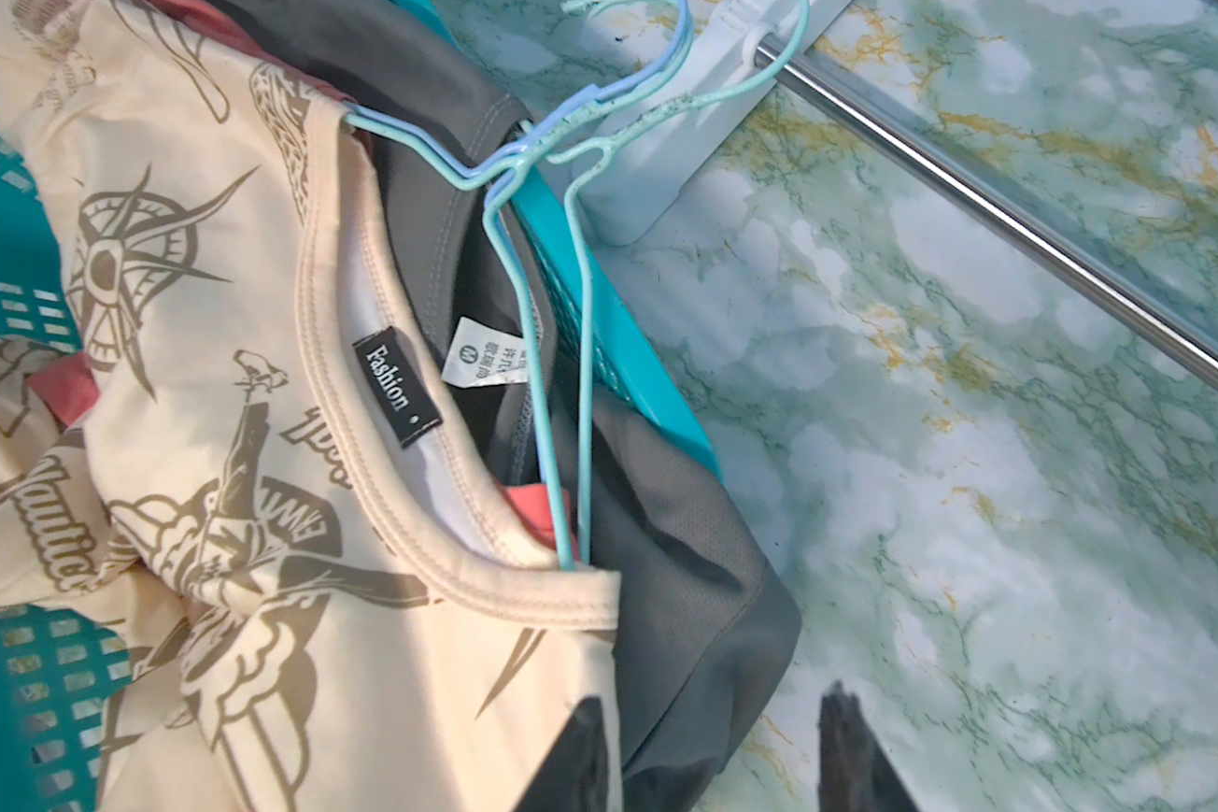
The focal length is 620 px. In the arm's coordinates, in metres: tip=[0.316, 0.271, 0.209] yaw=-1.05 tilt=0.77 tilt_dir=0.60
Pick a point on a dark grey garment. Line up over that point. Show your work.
Dark grey garment: pixel (695, 566)
Where the gripper would land: (723, 659)
Gap right in the image: about -0.008 m
Gap up in the image: about 0.025 m
Image right, in the arm's axes = (cos(yaw), sin(yaw)) = (cos(-1.05), sin(-1.05)) = (0.498, -0.867)
Image up, in the arm's axes = (-sin(yaw), cos(yaw)) = (0.867, 0.498)
Move = gap right * image right + gap up * image up = -0.008 * (0.498, -0.867) + 0.025 * (0.867, 0.498) = (0.018, 0.019) m
New position = tip + move = (0.316, 0.271) + (0.018, 0.019) = (0.334, 0.290) m
Length of the move = sqrt(0.018^2 + 0.019^2) = 0.026 m
Lined up before the move (within 0.02 m)? 0.026 >= 0.02, so no
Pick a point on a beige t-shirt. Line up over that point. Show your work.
Beige t-shirt: pixel (200, 370)
Where the gripper would land: (723, 659)
Gap right in the image: about -0.173 m
Gap up in the image: about 0.083 m
Image right, in the arm's axes = (cos(yaw), sin(yaw)) = (cos(-1.05), sin(-1.05)) = (0.498, -0.867)
Image up, in the arm's axes = (-sin(yaw), cos(yaw)) = (0.867, 0.498)
Move = gap right * image right + gap up * image up = -0.173 * (0.498, -0.867) + 0.083 * (0.867, 0.498) = (-0.014, 0.191) m
New position = tip + move = (0.316, 0.271) + (-0.014, 0.191) = (0.302, 0.462) m
Length of the move = sqrt((-0.014)^2 + 0.191^2) = 0.192 m
Lined up before the move (within 0.02 m)? 0.192 >= 0.02, so no
